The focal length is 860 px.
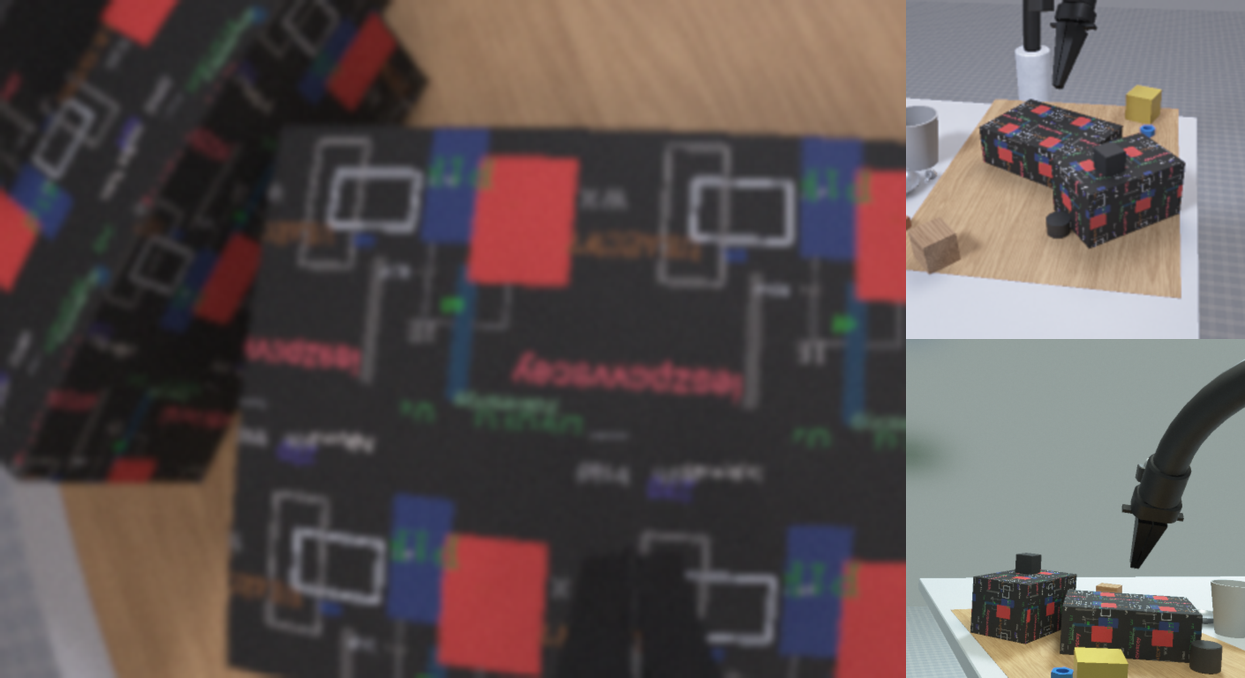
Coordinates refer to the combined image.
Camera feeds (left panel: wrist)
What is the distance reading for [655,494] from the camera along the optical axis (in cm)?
17.6

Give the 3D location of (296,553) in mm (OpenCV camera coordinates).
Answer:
(-38, 50, 198)

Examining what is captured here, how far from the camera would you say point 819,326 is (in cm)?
17.1

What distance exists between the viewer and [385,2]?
11.41 inches

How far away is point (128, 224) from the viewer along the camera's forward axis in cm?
20.1

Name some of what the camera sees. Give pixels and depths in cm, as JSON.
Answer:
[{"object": "box", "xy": [676, 401], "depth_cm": 17.8}, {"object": "block", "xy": [23, 6], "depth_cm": 19.0}]

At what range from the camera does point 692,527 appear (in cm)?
17.3

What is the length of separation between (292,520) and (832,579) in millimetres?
122

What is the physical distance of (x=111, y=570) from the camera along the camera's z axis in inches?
11.61

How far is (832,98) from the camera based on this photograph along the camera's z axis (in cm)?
24.3

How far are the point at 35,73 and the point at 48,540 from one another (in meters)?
0.182

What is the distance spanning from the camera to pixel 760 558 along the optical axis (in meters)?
0.168

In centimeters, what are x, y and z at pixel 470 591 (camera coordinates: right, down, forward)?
(0.2, 5.6, 18.5)
